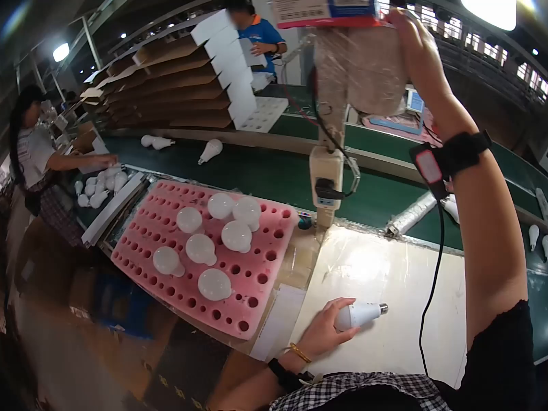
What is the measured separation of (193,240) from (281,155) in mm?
605

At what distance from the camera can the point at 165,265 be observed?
0.42 meters

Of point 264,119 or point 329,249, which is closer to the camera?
point 329,249

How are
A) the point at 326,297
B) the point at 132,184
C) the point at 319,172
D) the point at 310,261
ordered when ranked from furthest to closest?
the point at 132,184, the point at 310,261, the point at 326,297, the point at 319,172

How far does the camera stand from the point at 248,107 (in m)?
0.87

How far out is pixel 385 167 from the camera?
2.027 feet

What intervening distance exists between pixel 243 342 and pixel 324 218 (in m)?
0.36

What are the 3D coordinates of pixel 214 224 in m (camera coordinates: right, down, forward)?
(-0.165, 0.052, 0.562)

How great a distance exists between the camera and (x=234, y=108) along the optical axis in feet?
2.57

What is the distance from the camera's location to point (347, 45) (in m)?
0.18

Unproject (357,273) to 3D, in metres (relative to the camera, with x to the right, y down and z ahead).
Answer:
(0.205, 0.168, 0.468)

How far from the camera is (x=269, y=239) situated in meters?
0.53

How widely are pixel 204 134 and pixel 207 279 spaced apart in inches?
26.63

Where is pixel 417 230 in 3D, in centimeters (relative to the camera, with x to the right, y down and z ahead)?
(42.8, 7.3, 52.0)

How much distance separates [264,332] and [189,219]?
12.75 inches

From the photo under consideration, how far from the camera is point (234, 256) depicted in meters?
0.51

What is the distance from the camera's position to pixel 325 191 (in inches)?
13.73

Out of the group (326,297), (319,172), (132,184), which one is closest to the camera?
(319,172)

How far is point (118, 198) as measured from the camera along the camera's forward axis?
734mm

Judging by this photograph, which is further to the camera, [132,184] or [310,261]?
[132,184]

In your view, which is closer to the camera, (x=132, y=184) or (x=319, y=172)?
(x=319, y=172)

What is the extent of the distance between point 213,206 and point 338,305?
0.36 m

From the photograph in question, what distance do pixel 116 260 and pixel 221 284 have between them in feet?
1.40
